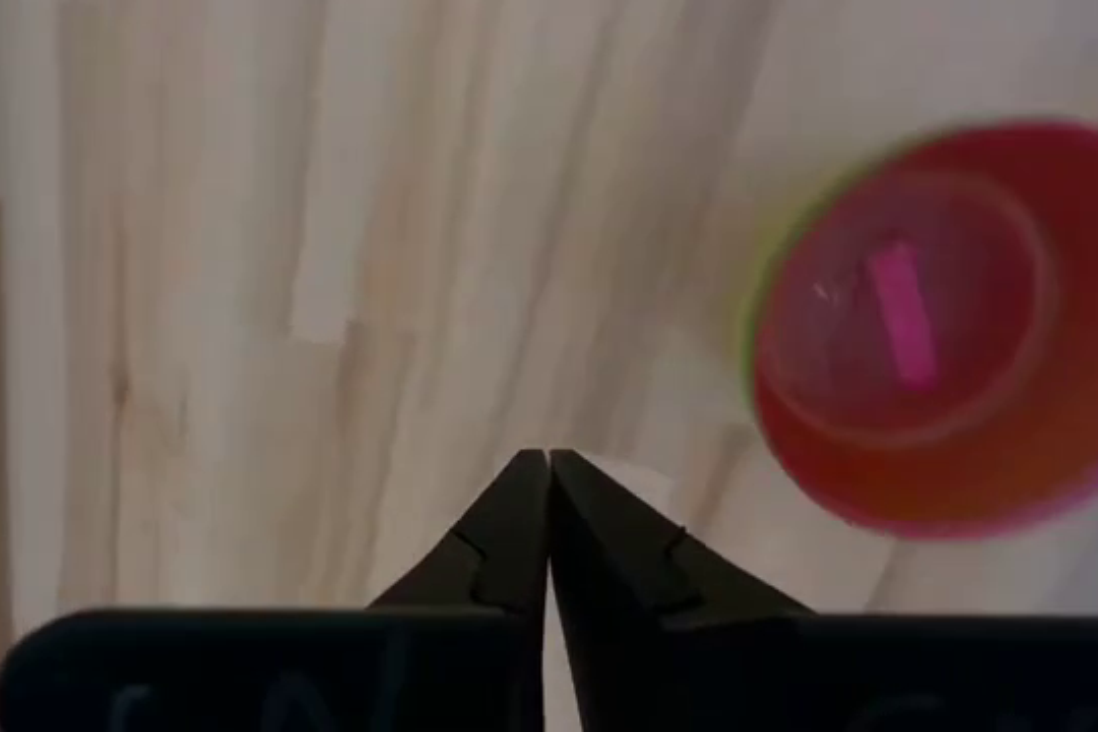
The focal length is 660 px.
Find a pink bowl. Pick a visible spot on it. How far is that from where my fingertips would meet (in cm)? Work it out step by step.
Where the fingertips would meet: pixel (560, 487), depth ≈ 11.0 cm
Pink bowl: pixel (911, 326), depth ≈ 22.8 cm
Forward = object depth - fingertip depth = 22.8 - 11.0 = 11.8 cm
Right of the fingertips ≈ 13.4 cm
Down from the fingertips ≈ -3.5 cm
Distance = √(forward² + right² + down²) = √(11.8² + 13.4² + (-3.5)²) = 18.2 cm
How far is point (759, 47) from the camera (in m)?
0.206
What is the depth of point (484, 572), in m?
0.065
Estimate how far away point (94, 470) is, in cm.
28.1
